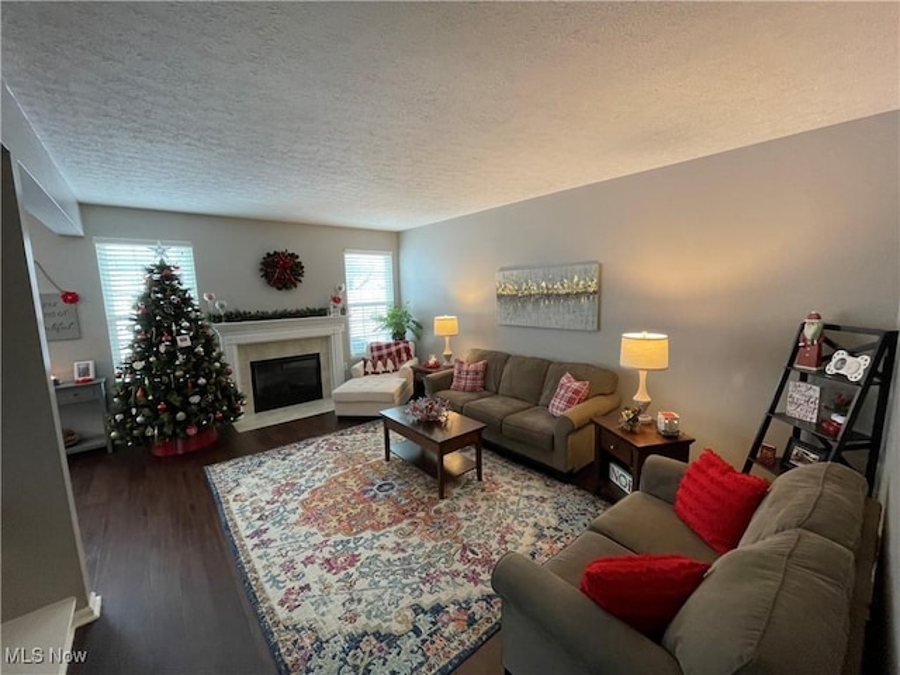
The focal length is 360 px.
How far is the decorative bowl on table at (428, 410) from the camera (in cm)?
309.5
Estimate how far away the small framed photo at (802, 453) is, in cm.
213.3
